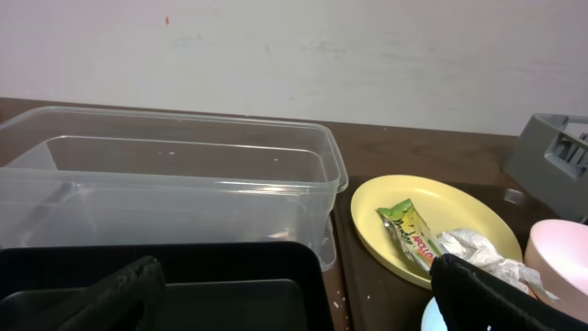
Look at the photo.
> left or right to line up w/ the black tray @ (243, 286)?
Left.
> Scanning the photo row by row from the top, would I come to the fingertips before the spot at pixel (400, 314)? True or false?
True.
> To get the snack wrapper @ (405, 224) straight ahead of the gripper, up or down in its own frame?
Down.
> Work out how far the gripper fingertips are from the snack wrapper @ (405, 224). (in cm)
27.1 cm.
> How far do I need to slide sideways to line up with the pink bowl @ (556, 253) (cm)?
Right: 28.3 cm.
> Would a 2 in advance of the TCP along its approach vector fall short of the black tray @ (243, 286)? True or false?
True.
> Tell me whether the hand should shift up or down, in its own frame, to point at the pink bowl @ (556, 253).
Down.
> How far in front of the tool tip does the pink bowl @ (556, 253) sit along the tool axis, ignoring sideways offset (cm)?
17.7 cm.
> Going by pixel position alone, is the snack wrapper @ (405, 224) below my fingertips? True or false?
False.
